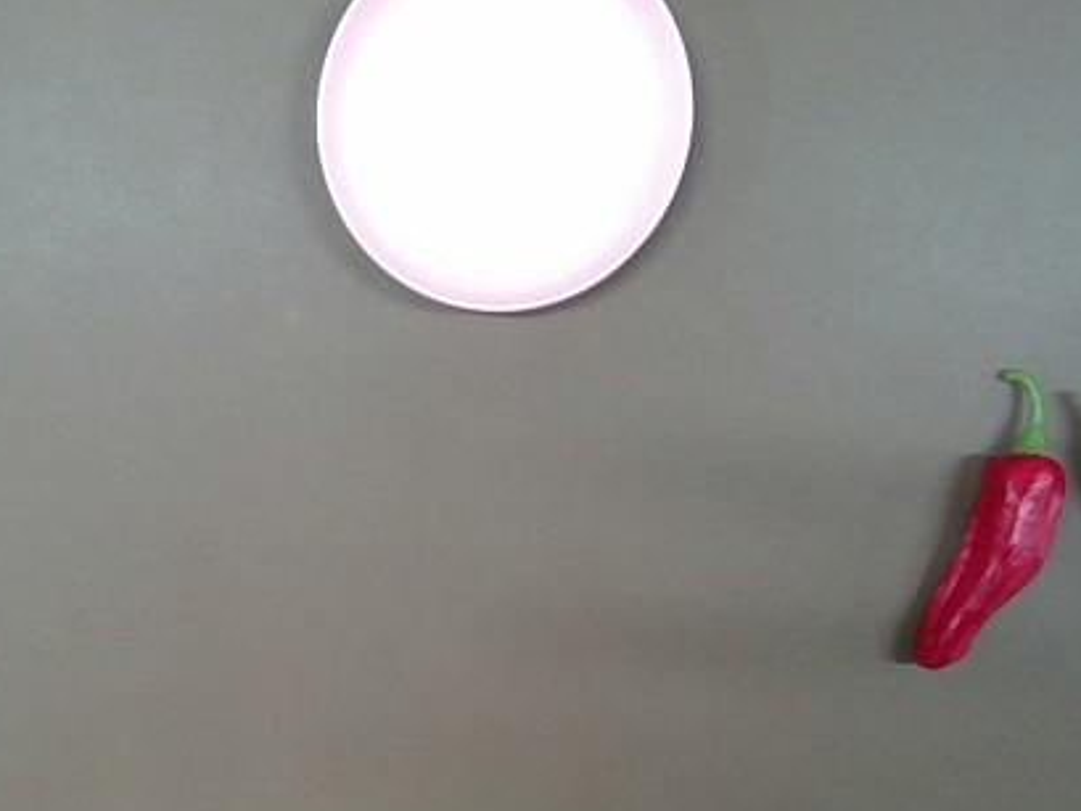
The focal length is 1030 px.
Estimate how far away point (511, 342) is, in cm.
59.1
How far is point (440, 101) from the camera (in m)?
0.554
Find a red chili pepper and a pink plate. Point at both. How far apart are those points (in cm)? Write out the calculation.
Red chili pepper: pixel (1013, 519), depth: about 56.9 cm
Pink plate: pixel (503, 88), depth: about 55.1 cm
Offset in the image plane: about 36.9 cm
Depth offset = 56.9 - 55.1 = 1.8 cm
Straight-line distance = sqrt(offset in the image plane^2 + depth offset^2) = sqrt(36.9^2 + 1.8^2) = 36.9 cm
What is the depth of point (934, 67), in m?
0.545
